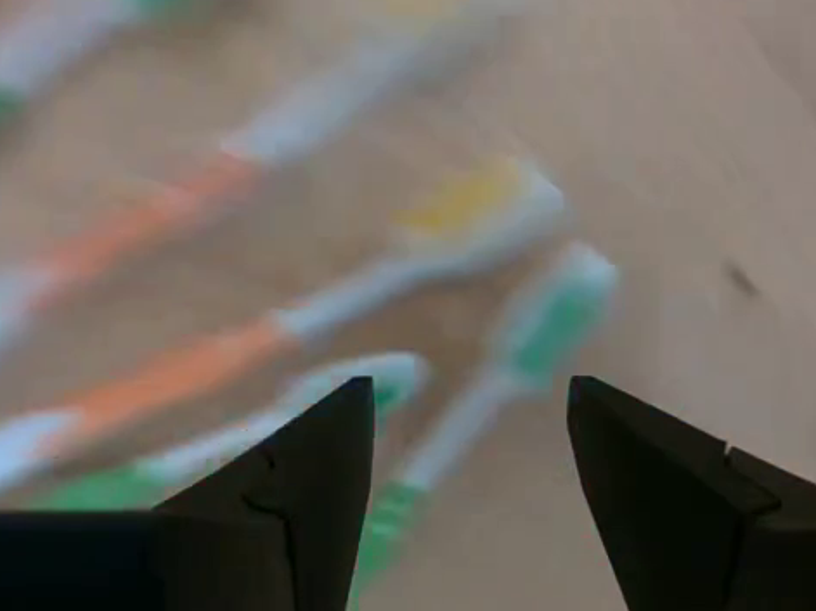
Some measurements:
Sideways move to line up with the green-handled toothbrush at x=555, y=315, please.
0.8 inches right.
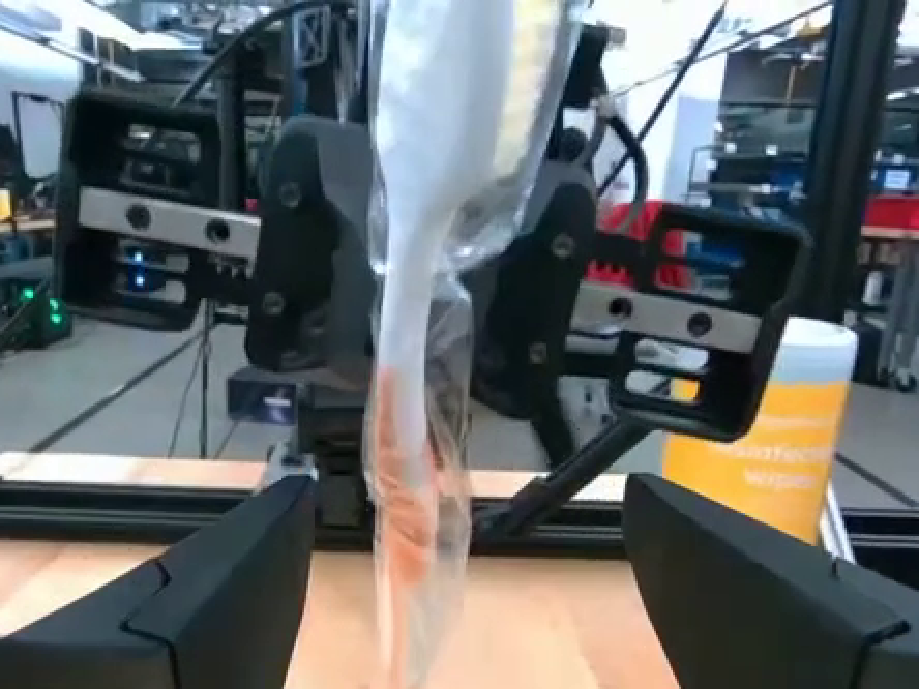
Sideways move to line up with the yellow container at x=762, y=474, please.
8.5 inches right.
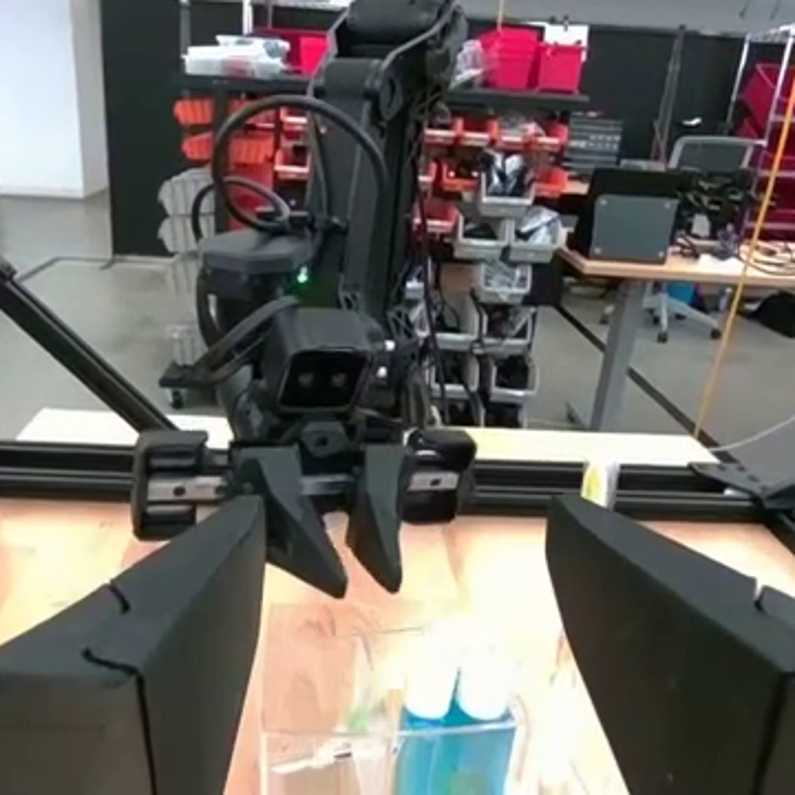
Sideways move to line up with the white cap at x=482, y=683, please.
2.3 inches right.
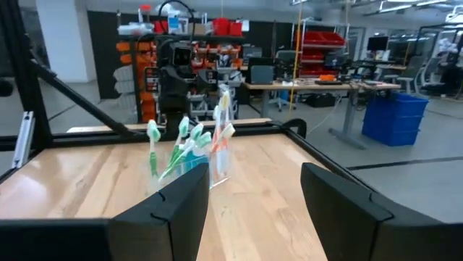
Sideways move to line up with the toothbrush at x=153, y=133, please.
4.7 inches left.
